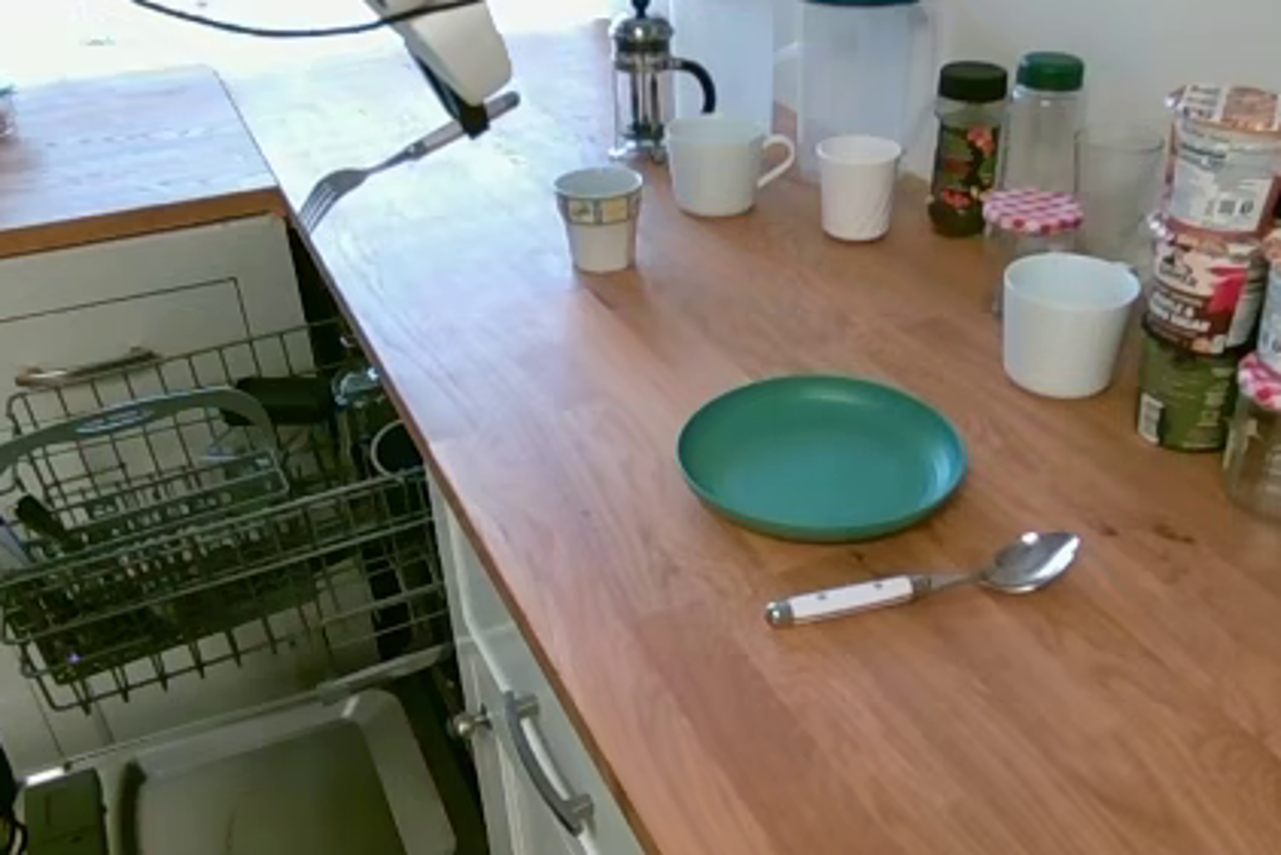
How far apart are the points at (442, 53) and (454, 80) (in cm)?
2.1
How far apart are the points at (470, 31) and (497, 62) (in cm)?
2.9
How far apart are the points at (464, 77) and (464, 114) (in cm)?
12.9
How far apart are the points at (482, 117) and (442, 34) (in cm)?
16.7
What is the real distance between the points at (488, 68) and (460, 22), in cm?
3.6
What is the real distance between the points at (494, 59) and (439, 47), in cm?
4.0
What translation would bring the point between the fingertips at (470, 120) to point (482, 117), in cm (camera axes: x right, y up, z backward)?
1.2, -0.1, 1.0
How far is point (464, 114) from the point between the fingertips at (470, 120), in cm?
2.7
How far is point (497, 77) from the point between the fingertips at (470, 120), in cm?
14.6
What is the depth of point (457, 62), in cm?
74.7
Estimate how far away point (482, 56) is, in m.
0.755
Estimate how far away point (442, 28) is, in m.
0.729
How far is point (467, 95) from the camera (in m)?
0.767
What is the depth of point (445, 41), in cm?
73.4
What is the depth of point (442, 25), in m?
0.729
